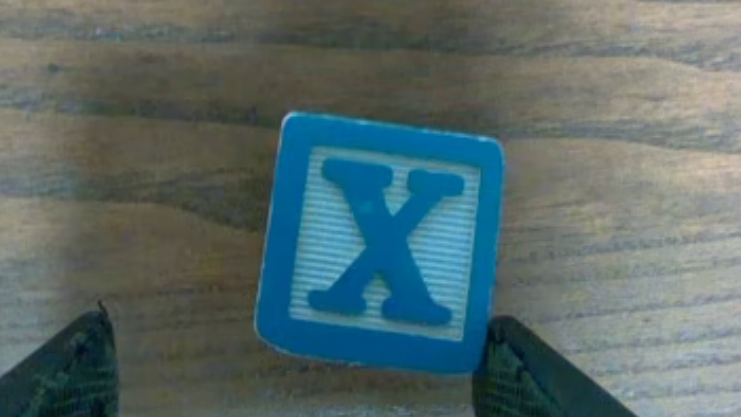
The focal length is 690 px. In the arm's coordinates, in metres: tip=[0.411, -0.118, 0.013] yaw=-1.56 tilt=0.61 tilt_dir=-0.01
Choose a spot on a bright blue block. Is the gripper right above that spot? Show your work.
Bright blue block: pixel (382, 242)
Going straight down, the gripper lands at: (291, 352)
Offset right in the image ~ 0.011 m
Offset up in the image ~ 0.015 m
Image right, in the arm's axes = (cos(yaw), sin(yaw)) = (cos(-1.56), sin(-1.56)) = (0.011, -1.000)
Image up, in the arm's axes = (-sin(yaw), cos(yaw)) = (1.000, 0.011)
Move = offset right * image right + offset up * image up = 0.011 * (0.011, -1.000) + 0.015 * (1.000, 0.011) = (0.015, -0.011) m
Target = tip + move = (0.411, -0.118) + (0.015, -0.011) = (0.426, -0.129) m
Distance to move = sqrt(0.015**2 + (-0.011)**2) = 0.019 m
Lined up (within 0.02 m)? 0.019 < 0.02, so yes
